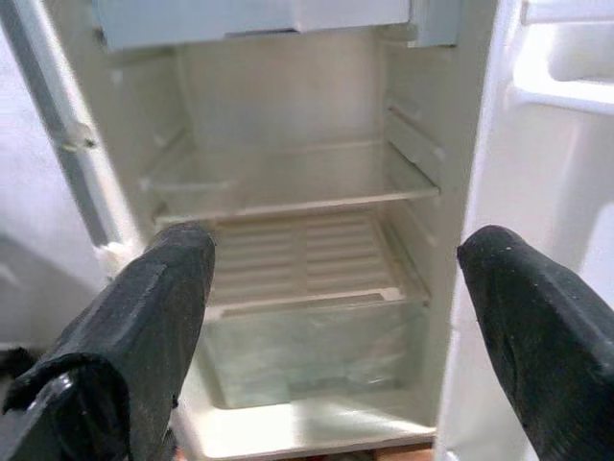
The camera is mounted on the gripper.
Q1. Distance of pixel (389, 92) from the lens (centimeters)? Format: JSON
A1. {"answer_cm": 64.0}

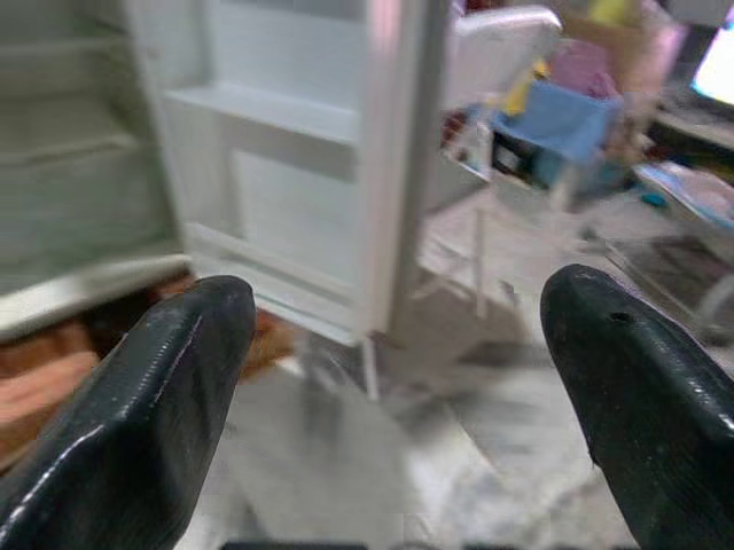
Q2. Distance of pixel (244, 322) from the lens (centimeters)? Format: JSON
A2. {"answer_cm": 9.6}

